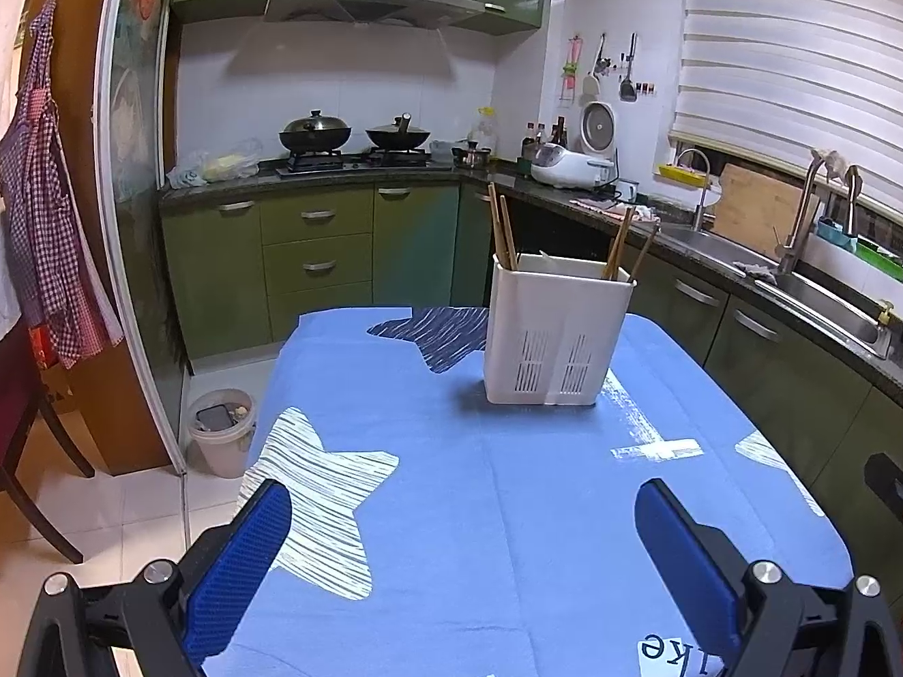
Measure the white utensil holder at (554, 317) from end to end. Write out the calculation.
Physical span: about 16.6 cm
Endpoints: (551, 404), (565, 258)
Apparent span = sqrt((565 - 551)^2 + (404 - 258)^2) = 147 px
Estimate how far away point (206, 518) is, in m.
1.053
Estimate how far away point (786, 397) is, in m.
0.734
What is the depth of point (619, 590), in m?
0.283
